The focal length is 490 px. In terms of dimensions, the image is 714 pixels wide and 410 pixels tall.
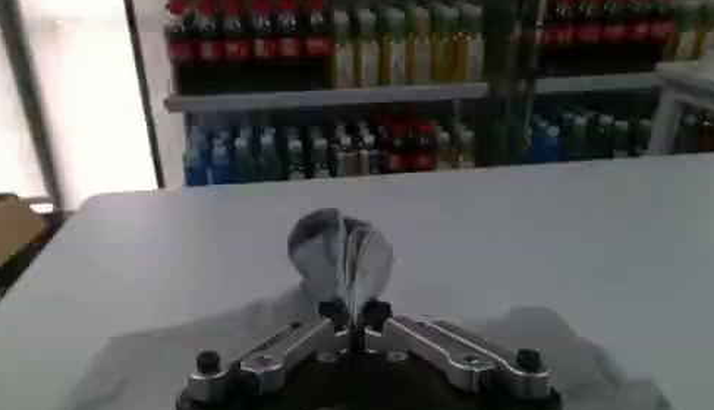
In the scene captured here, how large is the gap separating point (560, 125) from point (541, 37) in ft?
0.98

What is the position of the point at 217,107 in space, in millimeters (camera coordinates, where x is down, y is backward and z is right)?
(-264, -1283, -380)

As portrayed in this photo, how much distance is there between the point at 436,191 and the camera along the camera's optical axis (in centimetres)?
57.9

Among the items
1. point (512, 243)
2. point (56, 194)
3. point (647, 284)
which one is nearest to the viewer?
point (647, 284)

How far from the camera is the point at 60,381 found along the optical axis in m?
0.31

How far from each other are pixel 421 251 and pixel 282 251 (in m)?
0.13

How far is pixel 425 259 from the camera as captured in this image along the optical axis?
1.471ft

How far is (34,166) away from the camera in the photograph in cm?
191.8

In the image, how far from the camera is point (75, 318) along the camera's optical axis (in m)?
0.37

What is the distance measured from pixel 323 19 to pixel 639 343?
1.12m

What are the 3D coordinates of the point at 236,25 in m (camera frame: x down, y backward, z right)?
(-0.468, -1.227, -0.315)

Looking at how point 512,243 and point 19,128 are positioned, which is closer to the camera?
point 512,243

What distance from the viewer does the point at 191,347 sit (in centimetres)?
32.5

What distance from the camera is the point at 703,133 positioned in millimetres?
1548

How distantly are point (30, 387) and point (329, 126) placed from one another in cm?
127.0

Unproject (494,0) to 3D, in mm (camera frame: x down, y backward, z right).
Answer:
(-547, -1301, 366)

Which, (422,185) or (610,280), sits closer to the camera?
(610,280)

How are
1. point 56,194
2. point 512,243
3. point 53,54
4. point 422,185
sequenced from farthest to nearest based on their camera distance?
point 56,194
point 53,54
point 422,185
point 512,243

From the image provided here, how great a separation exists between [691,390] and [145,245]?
0.45 metres

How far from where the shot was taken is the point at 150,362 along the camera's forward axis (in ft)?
1.05

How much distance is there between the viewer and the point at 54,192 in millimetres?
1936

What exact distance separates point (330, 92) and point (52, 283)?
3.234 ft

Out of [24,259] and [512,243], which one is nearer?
[512,243]
